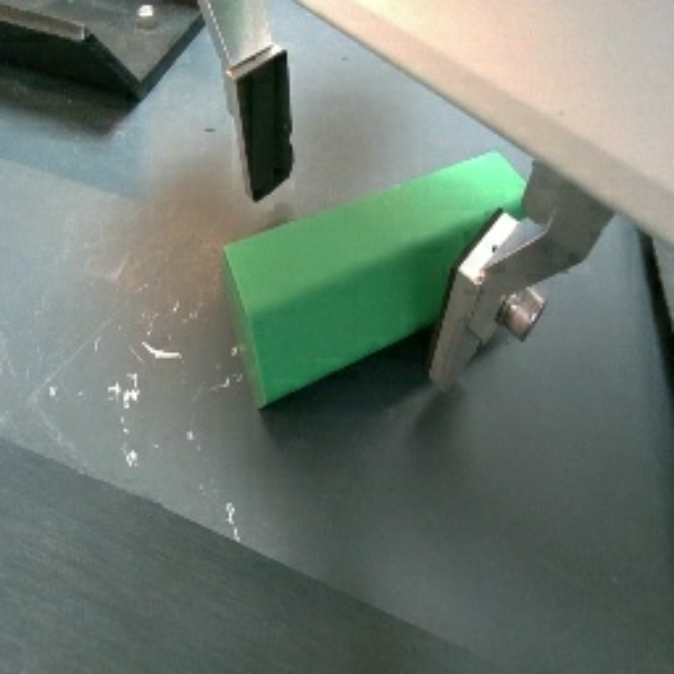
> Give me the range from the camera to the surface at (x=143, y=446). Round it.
0.13 m
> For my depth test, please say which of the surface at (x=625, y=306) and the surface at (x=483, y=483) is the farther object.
The surface at (x=625, y=306)
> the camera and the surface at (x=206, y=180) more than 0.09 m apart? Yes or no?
Yes
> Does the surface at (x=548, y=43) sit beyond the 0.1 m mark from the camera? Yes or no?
No
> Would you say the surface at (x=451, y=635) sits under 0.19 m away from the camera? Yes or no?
Yes
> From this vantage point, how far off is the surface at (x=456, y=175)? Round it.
0.14 m
